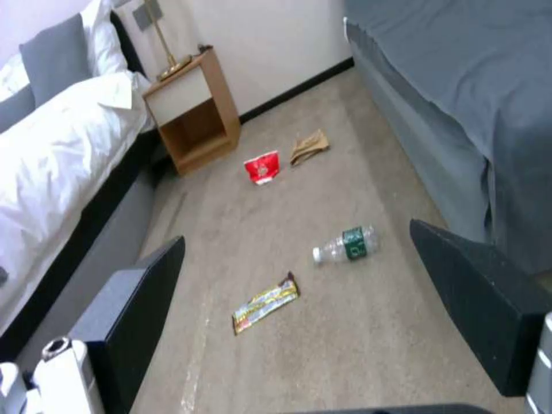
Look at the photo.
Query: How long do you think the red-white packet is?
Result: Somewhere around 6.0 in.
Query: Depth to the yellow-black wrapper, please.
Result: Approximately 32.4 in.
